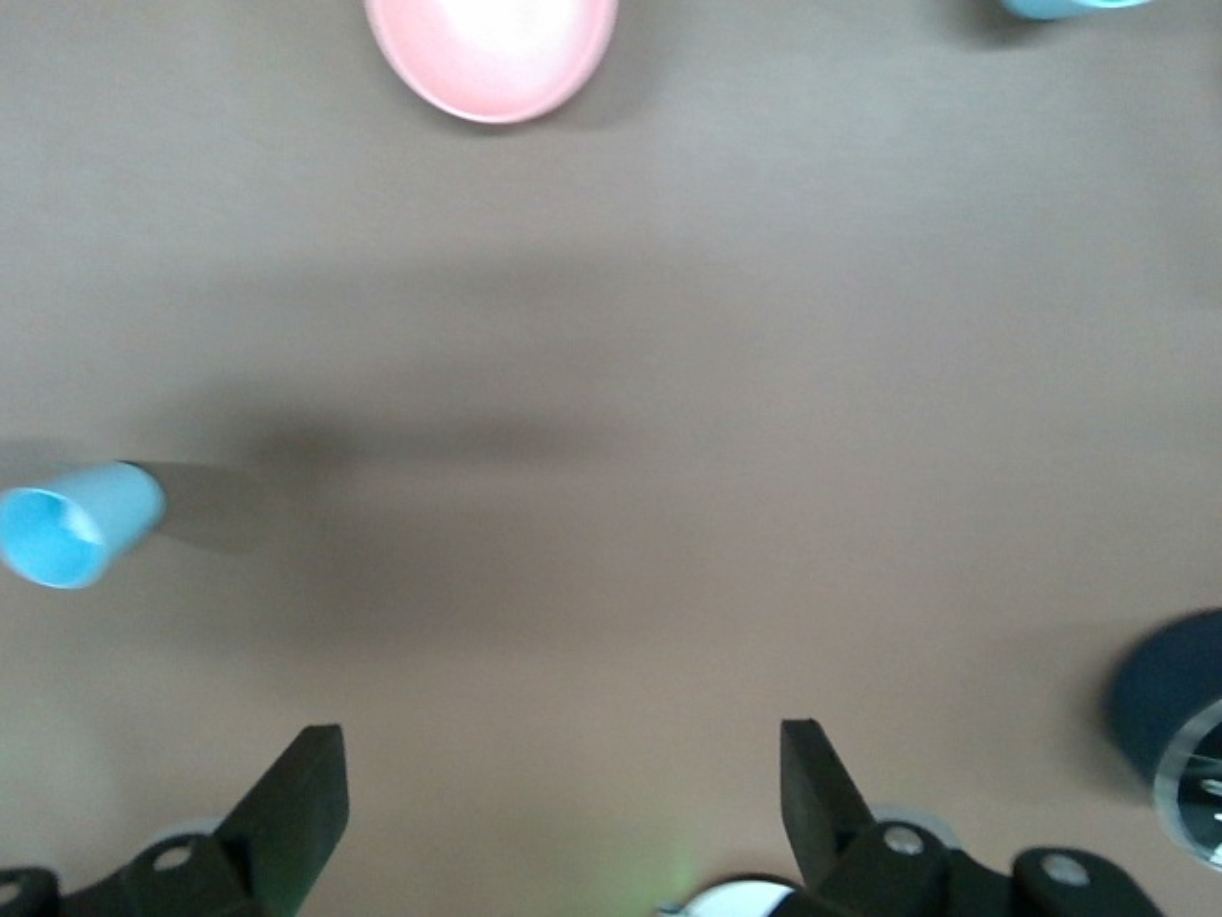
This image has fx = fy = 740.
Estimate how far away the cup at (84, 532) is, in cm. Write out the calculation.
Physical size ~ 7.8 cm
Edges: (68, 475), (97, 578)
Apparent size = sqrt((97 - 68)**2 + (578 - 475)**2) = 107 px
Depth = focal length * physical size / apparent size = 740 * 7.8 / 107 = 53.9 cm
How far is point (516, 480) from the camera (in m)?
0.561
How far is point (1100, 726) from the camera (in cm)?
58.7
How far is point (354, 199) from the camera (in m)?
0.500
